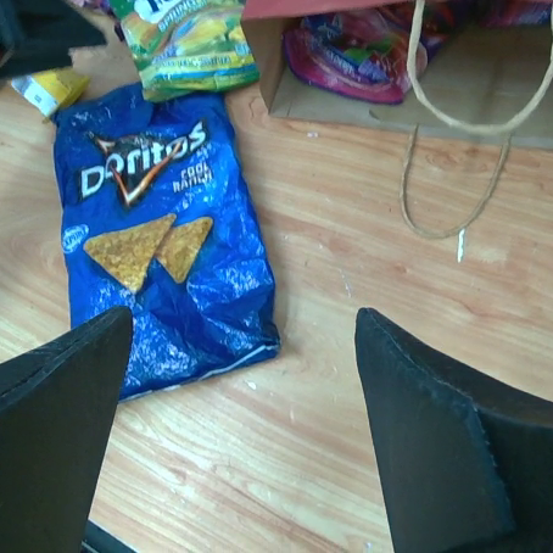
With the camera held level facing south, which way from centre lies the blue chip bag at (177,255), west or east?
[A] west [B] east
[B]
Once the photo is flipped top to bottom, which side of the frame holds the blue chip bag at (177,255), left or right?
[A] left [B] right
[A]
